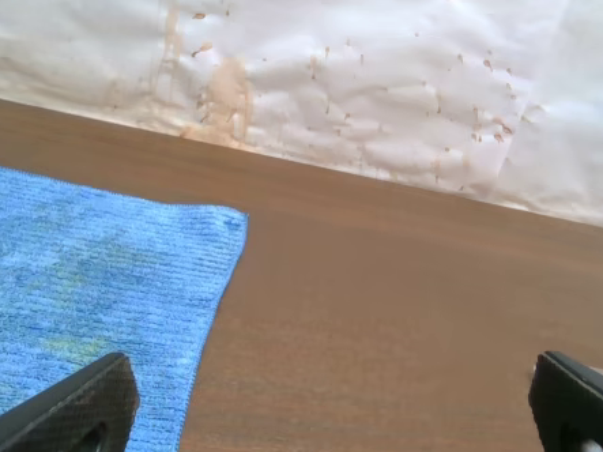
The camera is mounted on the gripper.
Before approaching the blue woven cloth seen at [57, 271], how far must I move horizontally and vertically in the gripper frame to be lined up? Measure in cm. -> Left 21.5 centimeters, then down 11.2 centimeters.
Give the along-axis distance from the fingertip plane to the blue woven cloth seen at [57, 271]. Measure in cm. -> Approx. 19.6 centimeters.
